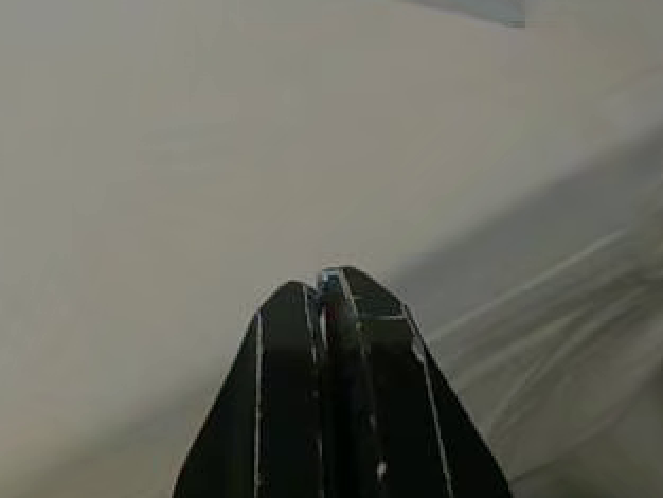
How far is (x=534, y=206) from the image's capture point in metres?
0.270

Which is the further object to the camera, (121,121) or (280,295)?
(121,121)

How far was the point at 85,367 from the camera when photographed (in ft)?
0.795

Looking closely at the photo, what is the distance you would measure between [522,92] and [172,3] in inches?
4.97

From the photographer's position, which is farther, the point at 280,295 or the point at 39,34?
the point at 39,34

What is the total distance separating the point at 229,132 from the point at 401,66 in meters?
0.062

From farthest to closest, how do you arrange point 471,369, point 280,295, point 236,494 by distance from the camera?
1. point 471,369
2. point 280,295
3. point 236,494

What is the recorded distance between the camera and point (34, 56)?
0.296m

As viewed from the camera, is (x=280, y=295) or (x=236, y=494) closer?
(x=236, y=494)

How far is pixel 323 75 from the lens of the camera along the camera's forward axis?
0.289 metres

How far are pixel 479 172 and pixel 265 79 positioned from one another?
7.7 centimetres

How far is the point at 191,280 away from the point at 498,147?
0.345 feet

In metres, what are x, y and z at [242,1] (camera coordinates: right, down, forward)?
(-0.032, -0.088, 0.305)

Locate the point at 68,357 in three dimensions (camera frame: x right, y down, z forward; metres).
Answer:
(-0.075, 0.031, 0.243)

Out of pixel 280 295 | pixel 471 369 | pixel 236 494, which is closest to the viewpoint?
pixel 236 494

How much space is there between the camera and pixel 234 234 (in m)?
0.262

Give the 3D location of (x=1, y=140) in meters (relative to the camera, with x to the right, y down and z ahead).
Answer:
(-0.110, -0.036, 0.279)

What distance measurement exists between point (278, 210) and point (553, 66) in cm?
10.5

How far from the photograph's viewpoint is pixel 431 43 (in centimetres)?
29.4

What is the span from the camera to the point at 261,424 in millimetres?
75

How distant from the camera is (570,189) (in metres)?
0.273

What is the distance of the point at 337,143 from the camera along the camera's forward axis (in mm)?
277
